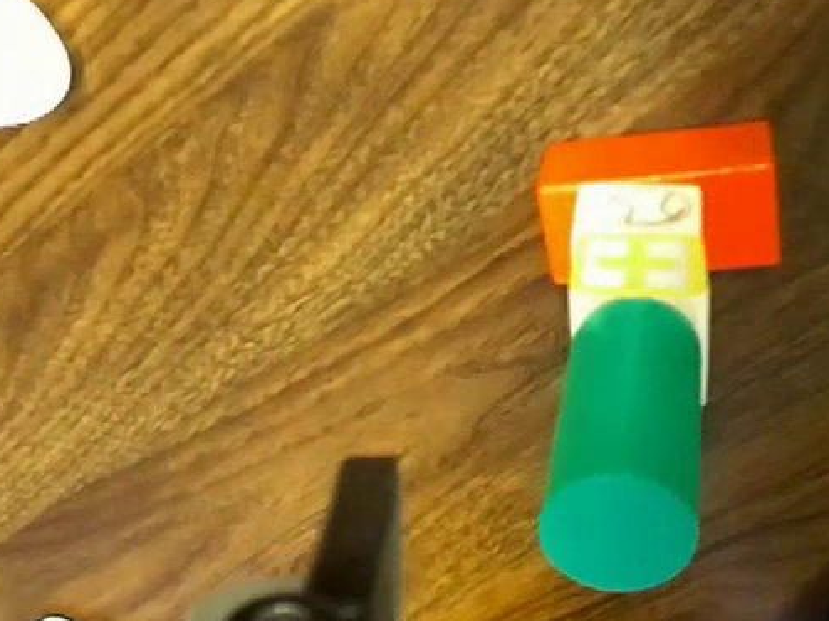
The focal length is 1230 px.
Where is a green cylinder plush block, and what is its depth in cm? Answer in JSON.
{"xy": [616, 519], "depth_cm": 21.5}
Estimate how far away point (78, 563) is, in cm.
45.3
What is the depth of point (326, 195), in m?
0.36
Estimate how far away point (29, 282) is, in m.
0.39
